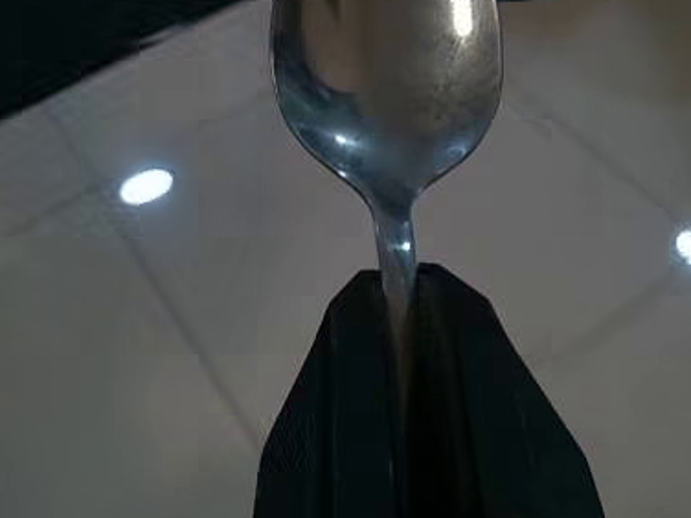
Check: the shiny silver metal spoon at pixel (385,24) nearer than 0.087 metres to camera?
no
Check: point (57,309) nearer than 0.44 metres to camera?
no
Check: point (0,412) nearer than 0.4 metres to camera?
no
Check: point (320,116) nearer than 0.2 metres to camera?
yes
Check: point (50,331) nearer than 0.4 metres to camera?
no
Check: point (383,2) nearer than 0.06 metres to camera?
no
